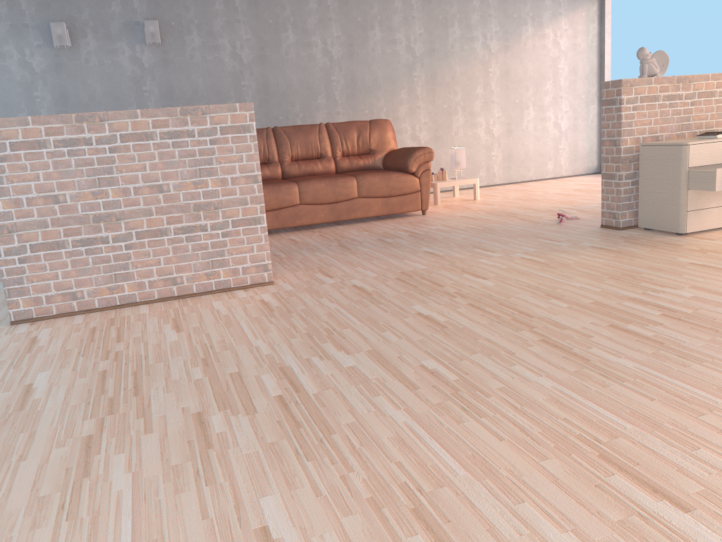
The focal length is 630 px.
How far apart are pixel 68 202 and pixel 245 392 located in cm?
178

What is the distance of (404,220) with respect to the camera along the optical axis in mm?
5881

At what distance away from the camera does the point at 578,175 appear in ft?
28.6

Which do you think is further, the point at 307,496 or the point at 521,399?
the point at 521,399

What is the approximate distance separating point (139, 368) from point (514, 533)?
169 centimetres

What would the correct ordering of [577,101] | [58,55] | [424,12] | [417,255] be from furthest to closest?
[577,101] → [424,12] → [58,55] → [417,255]

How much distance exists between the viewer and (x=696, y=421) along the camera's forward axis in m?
1.72

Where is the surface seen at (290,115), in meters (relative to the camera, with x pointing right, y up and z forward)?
(-0.81, 1.80, 7.23)

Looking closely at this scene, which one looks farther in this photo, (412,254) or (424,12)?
(424,12)

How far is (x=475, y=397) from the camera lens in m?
1.98

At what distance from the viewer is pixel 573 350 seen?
2313 mm

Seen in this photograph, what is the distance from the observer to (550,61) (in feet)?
27.0

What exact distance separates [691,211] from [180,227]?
128 inches

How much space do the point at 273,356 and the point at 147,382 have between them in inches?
19.1

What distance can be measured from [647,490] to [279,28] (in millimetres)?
6629

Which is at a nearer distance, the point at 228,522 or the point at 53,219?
the point at 228,522

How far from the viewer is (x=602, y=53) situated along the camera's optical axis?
8436 millimetres

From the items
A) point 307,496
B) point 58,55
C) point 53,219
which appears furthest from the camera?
point 58,55

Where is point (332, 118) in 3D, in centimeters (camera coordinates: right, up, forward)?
(-34, 181, 740)

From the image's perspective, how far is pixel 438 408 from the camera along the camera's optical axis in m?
1.93

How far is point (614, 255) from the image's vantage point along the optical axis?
148 inches

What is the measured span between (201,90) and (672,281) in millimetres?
5390

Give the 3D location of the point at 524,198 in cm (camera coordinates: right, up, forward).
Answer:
(177, 78, 676)
